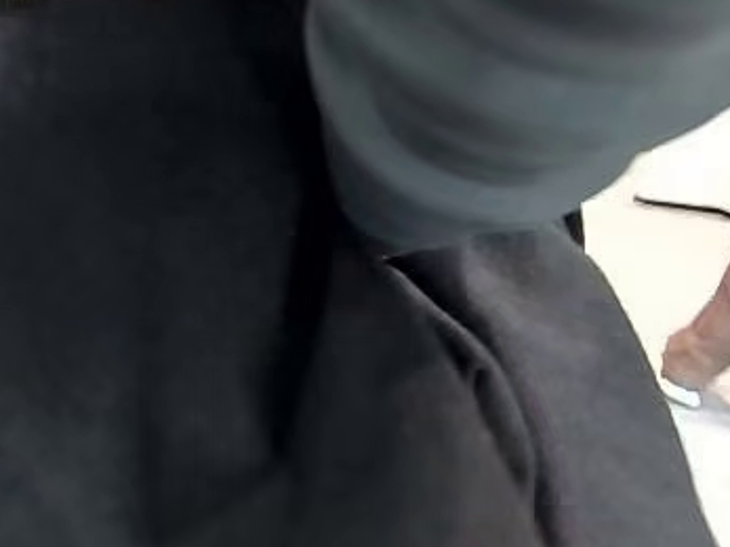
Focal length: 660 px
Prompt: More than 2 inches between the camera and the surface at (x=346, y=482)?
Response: Yes

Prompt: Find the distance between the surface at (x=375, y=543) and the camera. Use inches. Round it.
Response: I'd estimate 3 inches.

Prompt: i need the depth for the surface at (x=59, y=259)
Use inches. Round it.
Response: I'd say 3 inches.

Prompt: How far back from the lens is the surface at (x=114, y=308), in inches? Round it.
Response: It's roughly 3 inches from the lens.

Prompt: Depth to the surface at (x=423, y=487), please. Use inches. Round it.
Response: 3 inches from the camera.

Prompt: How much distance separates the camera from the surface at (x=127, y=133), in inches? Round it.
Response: Approximately 3 inches.

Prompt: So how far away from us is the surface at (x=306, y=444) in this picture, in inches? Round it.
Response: 3 inches, roughly.

